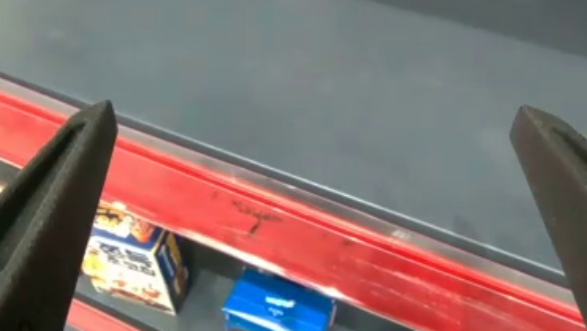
Between pixel (108, 325) and the shelf located at (299, 57), which is further from where the shot was taken?
[A] the shelf located at (299, 57)
[B] pixel (108, 325)
[B]
How far would I have to move to get from the shelf located at (299, 57) to pixel (312, 62) in a straight line in cm?
0.8 cm.
So how far is pixel (102, 2) from pixel (195, 62)?
[A] 4.5 cm
[B] 8.0 cm
[B]
What depth would a depth sensor at the camera report for pixel (301, 114)?
[A] 26.9 cm
[B] 47.8 cm
[A]
Does the camera see pixel (54, 287) from a shorter distance than pixel (102, 2)?
[A] No
[B] Yes
[B]
Depth estimate for pixel (291, 83), please.
[A] 49.6 cm
[B] 28.1 cm
[B]
what depth is pixel (312, 62) at
[A] 49.2 cm
[B] 29.2 cm
[C] 82.9 cm
[D] 17.3 cm
[B]
Camera-to-pixel (195, 62) range?
[A] 100.4 cm
[B] 28.7 cm
[C] 53.6 cm
[B]
